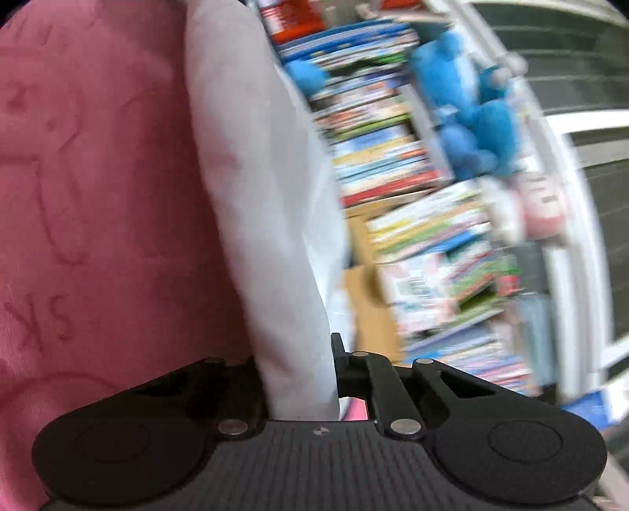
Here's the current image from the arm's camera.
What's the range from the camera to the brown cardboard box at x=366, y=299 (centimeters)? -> The brown cardboard box at x=366, y=299 has a depth from the camera of 43.9 centimeters.
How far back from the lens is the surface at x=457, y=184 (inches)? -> From the lens, the surface at x=457, y=184 is about 18.6 inches away.
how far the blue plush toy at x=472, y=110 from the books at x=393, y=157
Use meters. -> The direct distance between the blue plush toy at x=472, y=110 and the books at x=393, y=157 works out to 0.187 meters.
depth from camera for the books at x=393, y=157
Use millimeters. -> The books at x=393, y=157 has a depth from the camera of 469 millimeters.
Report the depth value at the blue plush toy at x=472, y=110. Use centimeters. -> Seen from the camera, the blue plush toy at x=472, y=110 lies at a depth of 43.1 centimeters.
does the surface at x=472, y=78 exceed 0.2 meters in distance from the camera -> yes
